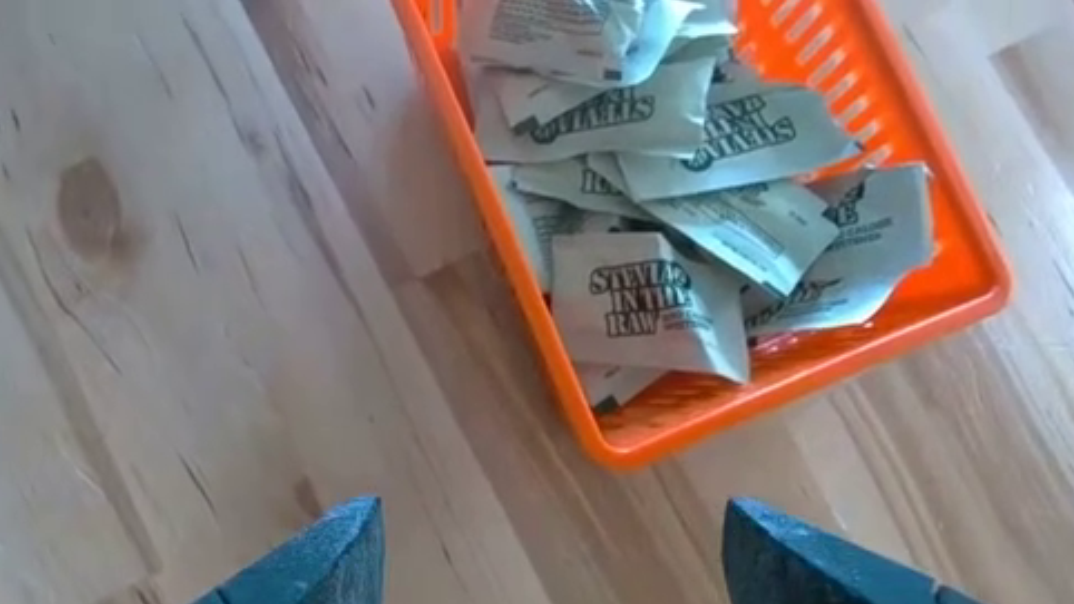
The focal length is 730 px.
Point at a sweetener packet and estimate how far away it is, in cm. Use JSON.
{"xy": [645, 302], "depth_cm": 18.4}
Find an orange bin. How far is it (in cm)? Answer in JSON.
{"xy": [818, 41], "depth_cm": 19.1}
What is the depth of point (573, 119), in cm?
19.0
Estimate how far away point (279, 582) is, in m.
0.077
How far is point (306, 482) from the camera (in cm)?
20.1
